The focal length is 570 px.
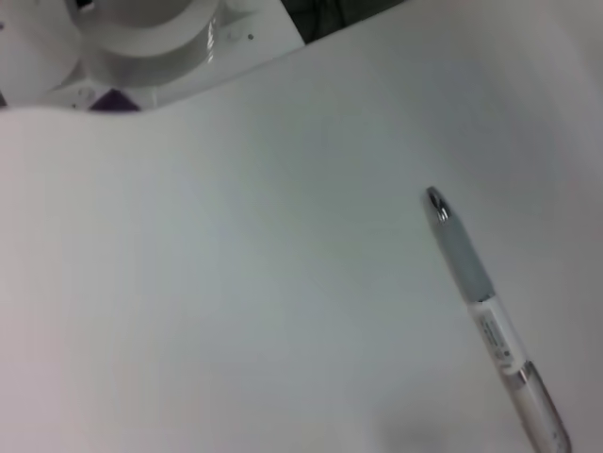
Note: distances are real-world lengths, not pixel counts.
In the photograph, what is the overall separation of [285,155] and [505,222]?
0.107 m

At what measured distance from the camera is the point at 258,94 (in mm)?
250

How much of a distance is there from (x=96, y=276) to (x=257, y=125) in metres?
0.091

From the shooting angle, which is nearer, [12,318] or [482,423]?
[12,318]

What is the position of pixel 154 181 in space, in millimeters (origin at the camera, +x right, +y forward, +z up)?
(-63, 233, 19)

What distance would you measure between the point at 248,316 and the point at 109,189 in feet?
0.247

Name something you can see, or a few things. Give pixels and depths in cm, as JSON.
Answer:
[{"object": "pen", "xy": [485, 322], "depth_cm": 25.2}]

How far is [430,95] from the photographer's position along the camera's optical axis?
27.0 centimetres

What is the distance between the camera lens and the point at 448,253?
25.7cm

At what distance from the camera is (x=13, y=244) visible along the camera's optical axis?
0.216 m

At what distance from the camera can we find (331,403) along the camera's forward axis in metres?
0.234

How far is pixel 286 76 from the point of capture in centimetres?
25.5

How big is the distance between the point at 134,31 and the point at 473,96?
0.507 meters

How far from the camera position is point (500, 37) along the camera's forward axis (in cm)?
28.5

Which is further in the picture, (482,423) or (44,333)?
(482,423)

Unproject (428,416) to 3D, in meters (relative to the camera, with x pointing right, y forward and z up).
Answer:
(0.051, 0.242, -0.080)

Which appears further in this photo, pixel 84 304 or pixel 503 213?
pixel 503 213

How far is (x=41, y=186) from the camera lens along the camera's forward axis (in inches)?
8.76
